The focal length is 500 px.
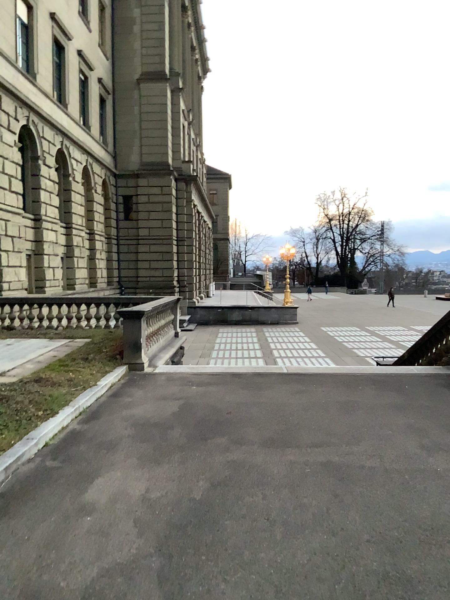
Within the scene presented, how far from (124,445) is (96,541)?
5.63 feet

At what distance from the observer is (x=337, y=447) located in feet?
15.4

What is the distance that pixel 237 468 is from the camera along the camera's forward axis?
13.8ft

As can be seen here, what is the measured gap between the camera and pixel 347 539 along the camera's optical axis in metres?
3.08

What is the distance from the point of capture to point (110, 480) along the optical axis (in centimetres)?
395

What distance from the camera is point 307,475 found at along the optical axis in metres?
4.06

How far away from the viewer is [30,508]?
11.4 feet

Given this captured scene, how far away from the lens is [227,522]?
328 cm

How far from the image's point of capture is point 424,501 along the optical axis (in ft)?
11.9

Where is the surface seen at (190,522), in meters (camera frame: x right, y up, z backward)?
(-0.23, -1.51, -3.28)

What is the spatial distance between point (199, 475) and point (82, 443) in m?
1.38

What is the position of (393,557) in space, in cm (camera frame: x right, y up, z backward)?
(99, -154, -289)

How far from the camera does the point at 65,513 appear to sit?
3.40m

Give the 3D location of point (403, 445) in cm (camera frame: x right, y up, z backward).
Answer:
(171, -145, -476)
